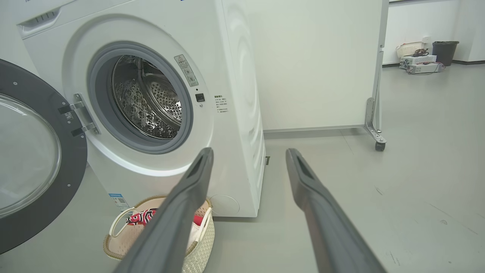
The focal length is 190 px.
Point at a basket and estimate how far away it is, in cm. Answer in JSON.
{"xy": [404, 49], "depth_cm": 222.6}
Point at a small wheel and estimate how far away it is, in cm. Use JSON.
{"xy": [379, 145], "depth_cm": 84.8}
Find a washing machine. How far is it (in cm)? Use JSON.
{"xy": [142, 97], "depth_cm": 67.6}
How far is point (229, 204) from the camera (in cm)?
59.5
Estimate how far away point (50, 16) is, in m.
0.40
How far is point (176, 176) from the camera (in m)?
0.57
